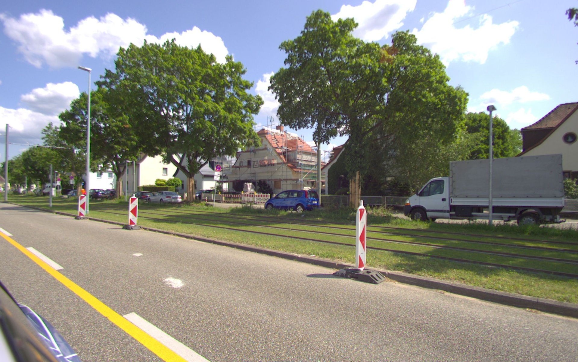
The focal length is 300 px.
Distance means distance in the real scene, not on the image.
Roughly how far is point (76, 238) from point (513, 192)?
15.5 metres

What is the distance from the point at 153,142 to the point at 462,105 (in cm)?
2328

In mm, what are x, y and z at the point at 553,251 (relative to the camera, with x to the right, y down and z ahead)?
(6718, 1722, 7500)

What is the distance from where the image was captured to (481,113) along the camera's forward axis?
39.6 metres

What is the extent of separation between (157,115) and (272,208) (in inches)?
531

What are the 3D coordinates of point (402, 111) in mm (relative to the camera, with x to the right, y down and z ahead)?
(5609, -3146, 14277)

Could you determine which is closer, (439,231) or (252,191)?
(439,231)

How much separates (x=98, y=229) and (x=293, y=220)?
27.7ft

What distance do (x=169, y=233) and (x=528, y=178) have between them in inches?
527

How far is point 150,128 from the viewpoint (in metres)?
25.9

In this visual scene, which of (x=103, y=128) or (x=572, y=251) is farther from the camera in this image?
(x=103, y=128)

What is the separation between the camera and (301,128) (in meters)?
19.3

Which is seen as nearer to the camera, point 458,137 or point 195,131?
point 458,137

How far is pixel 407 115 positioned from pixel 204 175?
38.9 metres

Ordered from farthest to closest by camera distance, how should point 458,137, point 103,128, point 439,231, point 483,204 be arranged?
point 103,128
point 458,137
point 483,204
point 439,231

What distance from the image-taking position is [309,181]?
37.2m

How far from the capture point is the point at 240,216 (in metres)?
17.6

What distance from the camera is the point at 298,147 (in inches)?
1580

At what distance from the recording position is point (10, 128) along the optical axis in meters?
40.6

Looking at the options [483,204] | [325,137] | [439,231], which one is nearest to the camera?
[439,231]

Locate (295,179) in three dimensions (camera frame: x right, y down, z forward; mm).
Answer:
(1324, 4, 35631)

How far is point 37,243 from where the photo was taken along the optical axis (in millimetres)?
7986

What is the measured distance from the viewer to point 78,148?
4643cm
